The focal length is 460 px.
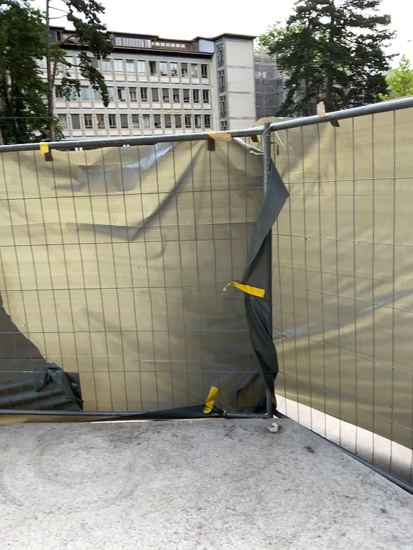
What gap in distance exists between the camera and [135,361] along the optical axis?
320 cm

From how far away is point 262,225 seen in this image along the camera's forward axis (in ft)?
8.63

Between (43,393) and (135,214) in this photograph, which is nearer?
(135,214)

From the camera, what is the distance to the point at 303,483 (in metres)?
2.16

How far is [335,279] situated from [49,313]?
6.48 ft

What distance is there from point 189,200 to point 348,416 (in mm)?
1730

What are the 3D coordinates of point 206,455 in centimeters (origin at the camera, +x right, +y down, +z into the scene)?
(0, 98, 245)

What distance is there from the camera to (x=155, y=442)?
263cm

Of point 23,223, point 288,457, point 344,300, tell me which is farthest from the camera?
point 23,223

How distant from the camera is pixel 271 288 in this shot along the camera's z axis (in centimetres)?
281

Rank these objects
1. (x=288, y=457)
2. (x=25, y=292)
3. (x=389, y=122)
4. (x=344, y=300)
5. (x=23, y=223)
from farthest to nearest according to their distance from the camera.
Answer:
(x=25, y=292) > (x=23, y=223) > (x=344, y=300) > (x=288, y=457) > (x=389, y=122)

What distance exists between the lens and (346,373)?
114 inches

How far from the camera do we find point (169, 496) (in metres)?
2.16

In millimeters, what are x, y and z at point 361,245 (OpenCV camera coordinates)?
(882, -163, 2623)

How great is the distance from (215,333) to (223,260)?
517 mm

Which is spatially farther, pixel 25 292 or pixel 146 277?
pixel 25 292

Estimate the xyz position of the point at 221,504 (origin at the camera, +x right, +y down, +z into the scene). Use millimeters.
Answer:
(64, 1049, 2074)

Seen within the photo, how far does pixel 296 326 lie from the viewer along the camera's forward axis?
312 cm

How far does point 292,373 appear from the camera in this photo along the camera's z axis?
321 centimetres

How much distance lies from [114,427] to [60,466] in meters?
0.44

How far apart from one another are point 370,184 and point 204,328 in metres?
1.35

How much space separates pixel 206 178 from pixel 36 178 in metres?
1.08
